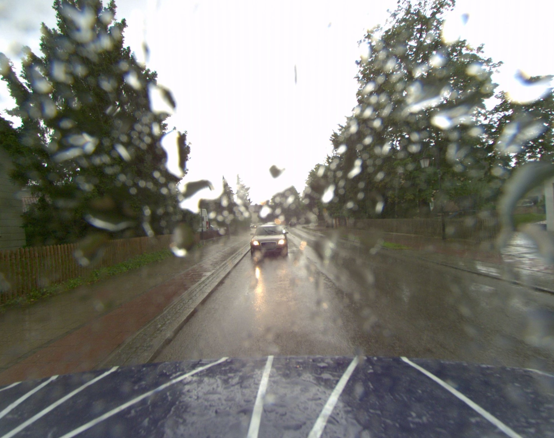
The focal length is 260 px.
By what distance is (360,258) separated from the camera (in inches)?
427

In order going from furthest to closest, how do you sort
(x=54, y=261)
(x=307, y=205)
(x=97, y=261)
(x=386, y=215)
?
(x=307, y=205)
(x=386, y=215)
(x=97, y=261)
(x=54, y=261)

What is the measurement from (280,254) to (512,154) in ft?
46.7

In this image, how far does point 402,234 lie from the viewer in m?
17.5

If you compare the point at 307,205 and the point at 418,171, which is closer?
the point at 418,171

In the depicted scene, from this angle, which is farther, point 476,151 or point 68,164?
point 476,151

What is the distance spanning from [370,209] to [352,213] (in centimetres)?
523

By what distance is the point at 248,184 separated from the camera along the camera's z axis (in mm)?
53627

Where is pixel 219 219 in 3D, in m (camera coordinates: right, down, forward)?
(-7.80, 0.08, 34.60)

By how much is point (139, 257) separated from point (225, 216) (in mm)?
31422

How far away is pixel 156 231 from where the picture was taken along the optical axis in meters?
13.3

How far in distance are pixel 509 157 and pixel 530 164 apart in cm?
126

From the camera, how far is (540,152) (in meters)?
14.9

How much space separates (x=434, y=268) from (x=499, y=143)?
42.3 ft

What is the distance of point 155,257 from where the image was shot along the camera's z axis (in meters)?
10.7

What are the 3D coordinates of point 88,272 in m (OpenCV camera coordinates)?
(-5.11, 1.45, 6.85)

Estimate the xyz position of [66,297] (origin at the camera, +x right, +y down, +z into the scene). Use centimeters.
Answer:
(-489, 181, 583)

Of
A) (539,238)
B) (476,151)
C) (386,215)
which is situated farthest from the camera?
(386,215)

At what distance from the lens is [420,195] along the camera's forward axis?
685 inches

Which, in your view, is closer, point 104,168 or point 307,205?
point 104,168

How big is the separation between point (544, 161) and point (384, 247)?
34.9 feet

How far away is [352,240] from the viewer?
17438 mm

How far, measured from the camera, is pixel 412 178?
16.7 m
